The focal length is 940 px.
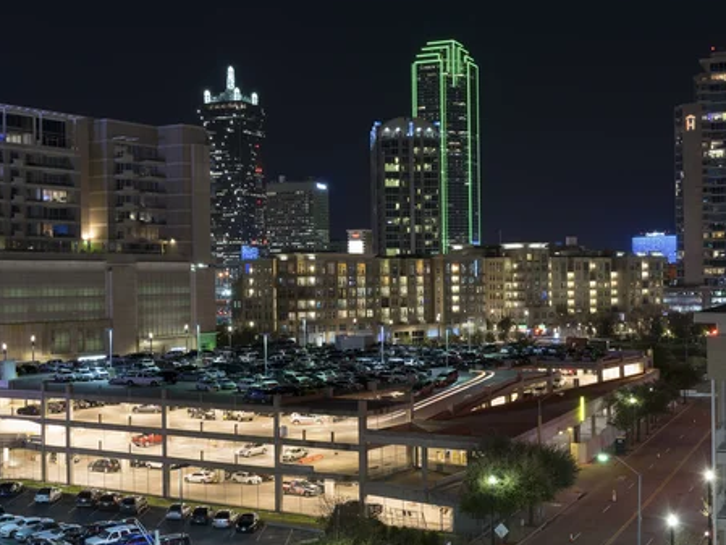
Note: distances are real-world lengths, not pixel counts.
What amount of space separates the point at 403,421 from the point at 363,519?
82.5 ft

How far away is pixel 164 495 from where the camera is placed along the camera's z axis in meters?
66.9

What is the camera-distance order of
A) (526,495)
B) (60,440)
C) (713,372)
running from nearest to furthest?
1. (713,372)
2. (526,495)
3. (60,440)

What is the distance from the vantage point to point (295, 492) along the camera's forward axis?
63.9 meters

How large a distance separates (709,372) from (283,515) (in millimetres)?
39210

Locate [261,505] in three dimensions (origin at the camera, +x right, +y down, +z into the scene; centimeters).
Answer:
(-683, 1564, 6335)

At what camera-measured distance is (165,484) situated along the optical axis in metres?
67.2

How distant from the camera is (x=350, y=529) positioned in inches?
1545

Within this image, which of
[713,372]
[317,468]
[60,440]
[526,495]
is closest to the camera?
[713,372]

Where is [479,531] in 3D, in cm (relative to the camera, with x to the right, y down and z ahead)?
(640, 1424, 5153)

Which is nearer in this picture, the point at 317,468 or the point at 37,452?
the point at 317,468

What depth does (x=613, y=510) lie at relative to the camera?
2170 inches

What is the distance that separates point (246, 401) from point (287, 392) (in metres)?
7.71

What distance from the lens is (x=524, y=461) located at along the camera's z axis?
164 ft

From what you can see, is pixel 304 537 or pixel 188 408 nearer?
pixel 304 537

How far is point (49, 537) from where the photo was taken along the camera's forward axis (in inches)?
2048

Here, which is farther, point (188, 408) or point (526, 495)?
point (188, 408)

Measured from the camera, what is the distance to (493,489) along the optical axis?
4856 cm

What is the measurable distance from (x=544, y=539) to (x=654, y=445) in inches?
1281

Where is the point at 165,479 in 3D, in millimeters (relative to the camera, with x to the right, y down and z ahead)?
(-13996, 14706, 67243)

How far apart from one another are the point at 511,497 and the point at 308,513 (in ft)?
55.8

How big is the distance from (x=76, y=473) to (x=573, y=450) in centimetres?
3850

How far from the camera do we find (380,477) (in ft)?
195
